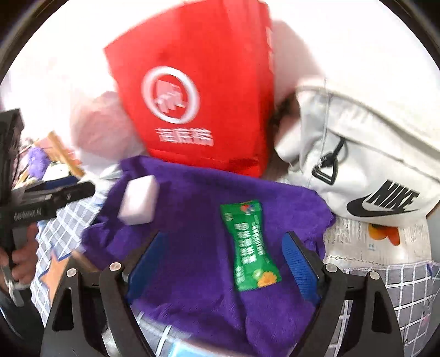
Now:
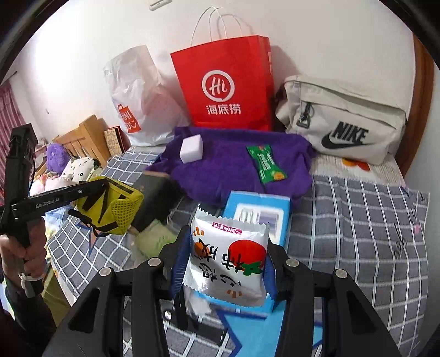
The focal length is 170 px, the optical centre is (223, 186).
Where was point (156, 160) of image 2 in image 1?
[94, 221]
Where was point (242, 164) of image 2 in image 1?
[209, 245]
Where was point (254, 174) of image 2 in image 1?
[225, 275]
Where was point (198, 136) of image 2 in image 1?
[150, 178]
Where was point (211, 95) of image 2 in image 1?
[160, 112]
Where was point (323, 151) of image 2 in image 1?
[346, 216]
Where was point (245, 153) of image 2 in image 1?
[218, 218]
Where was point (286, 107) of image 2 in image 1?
[297, 135]
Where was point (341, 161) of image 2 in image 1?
[367, 230]
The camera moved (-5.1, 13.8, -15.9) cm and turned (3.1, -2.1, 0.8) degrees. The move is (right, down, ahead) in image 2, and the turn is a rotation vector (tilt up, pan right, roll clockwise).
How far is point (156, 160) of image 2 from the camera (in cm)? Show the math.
In image 1: (94, 221)
Lens distortion: too large to triangulate
Depth by eye ≈ 39.8 cm
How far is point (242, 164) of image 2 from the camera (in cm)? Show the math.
In image 1: (209, 245)
Lens distortion: small
Without the rotation = (209, 245) rotated by (-3.1, 2.1, -0.8) degrees = (216, 256)
Parallax in y = 256 − 164 = 92 px
Pixels from centre = 256 − 186 = 70 px
Depth = (focal length × move down − pixels from centre × move ahead) ÷ parallax = (170 × 13.8 − 70 × (-15.9)) ÷ 92 = (2346 − (-1113)) ÷ 92 = 3459 ÷ 92 = 37.6 cm
